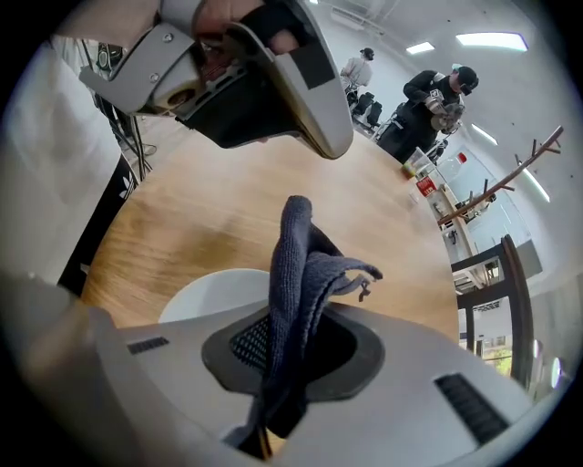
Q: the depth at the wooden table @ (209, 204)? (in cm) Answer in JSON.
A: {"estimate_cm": 13.8}
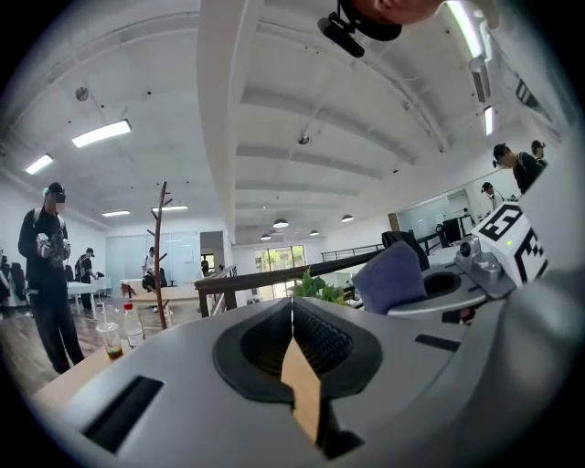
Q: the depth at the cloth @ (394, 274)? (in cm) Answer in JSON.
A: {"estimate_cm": 11.8}
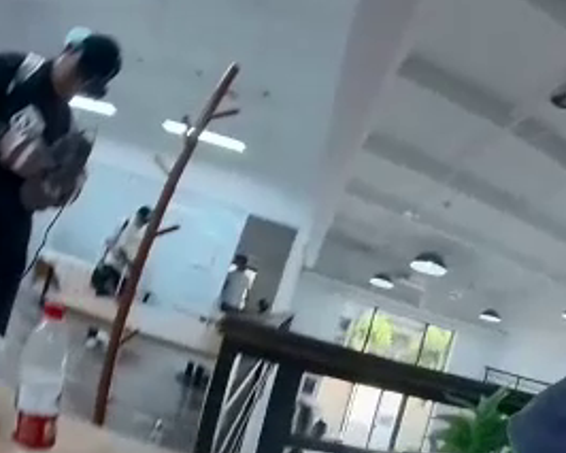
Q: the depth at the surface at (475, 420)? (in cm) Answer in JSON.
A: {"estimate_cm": 35.6}
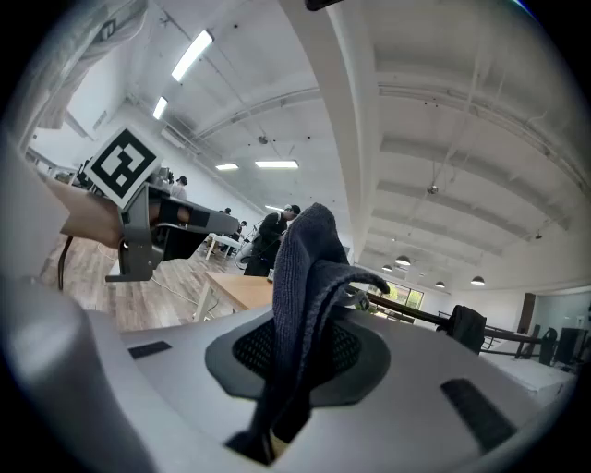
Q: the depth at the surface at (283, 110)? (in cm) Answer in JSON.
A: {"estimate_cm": 235.4}
